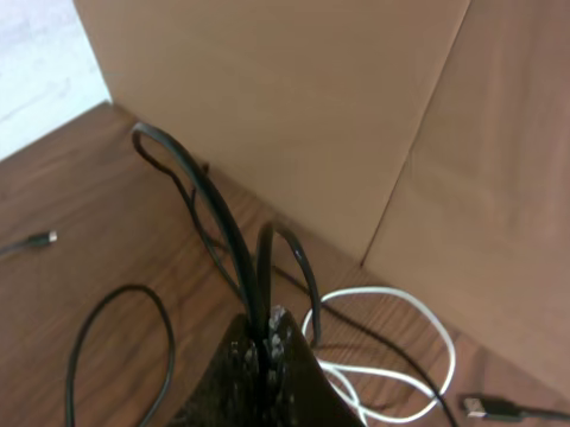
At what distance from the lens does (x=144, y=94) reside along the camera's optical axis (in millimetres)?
458

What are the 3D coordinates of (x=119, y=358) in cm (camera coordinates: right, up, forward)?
(-14.1, -12.4, 31.7)

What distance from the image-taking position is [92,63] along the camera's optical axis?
47.8 cm

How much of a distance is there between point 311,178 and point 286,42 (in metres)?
0.126

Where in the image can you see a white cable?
(441, 326)

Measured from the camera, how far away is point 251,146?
385mm

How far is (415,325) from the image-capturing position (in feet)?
1.163

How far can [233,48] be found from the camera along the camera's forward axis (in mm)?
306

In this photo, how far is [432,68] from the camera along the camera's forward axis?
216 mm

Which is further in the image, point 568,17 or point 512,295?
point 512,295

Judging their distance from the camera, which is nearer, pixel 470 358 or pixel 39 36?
pixel 470 358

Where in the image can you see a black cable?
(232, 231)

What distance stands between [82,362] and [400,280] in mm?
291

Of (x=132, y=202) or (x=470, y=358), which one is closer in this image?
(x=470, y=358)

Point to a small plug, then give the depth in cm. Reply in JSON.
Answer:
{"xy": [51, 239], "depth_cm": 38.3}

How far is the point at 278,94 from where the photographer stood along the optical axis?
309mm

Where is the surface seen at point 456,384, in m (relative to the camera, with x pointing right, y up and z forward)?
(0.139, -0.140, 0.325)

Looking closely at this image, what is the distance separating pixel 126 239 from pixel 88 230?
0.044m

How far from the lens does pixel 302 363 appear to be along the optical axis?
6.9 centimetres

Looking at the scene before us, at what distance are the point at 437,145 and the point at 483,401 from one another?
213 millimetres
